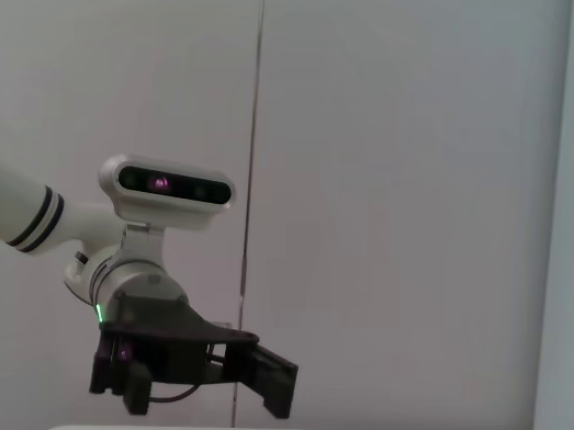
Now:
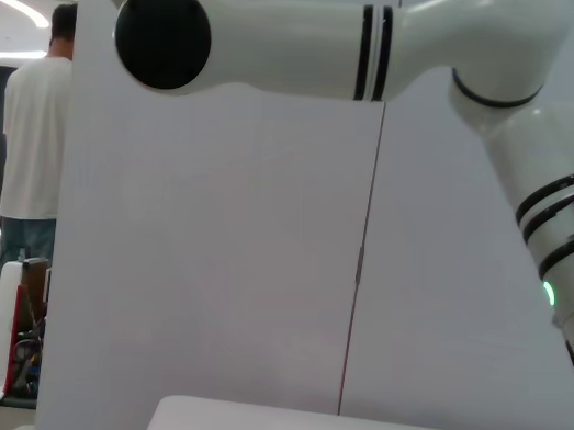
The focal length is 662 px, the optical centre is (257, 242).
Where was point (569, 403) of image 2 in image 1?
[453, 392]
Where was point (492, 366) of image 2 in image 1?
[379, 363]
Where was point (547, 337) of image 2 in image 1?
[428, 330]
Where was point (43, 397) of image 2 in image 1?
out of view
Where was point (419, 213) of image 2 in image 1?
[298, 219]
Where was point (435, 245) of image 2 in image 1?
[315, 249]
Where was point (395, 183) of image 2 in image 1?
[272, 192]
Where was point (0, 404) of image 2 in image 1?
out of view
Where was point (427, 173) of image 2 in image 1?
[302, 180]
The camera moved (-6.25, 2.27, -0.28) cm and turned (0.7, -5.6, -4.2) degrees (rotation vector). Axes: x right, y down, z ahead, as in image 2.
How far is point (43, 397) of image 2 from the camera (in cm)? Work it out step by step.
Match in image 1: out of view, so can't triangulate
Depth by eye ≈ 80.6 cm
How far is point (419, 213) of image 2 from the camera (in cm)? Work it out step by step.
Match in image 1: (298, 219)
Lens distortion: small
Corrected for the turn = (298, 219) rotated by (-0.7, 5.6, 4.2) degrees = (365, 232)
Parallax in x = 365 − 419 = -54 px
Pixels from centre = 365 − 257 = 108 px
Depth = (focal length × move right − pixels from centre × move ahead) / parallax = (662 × (-6.25) − 108 × (-0.28)) / (-54) = (-4137.5 − (-30.24)) / (-54) = -4107.26 / (-54) = 76.1 cm
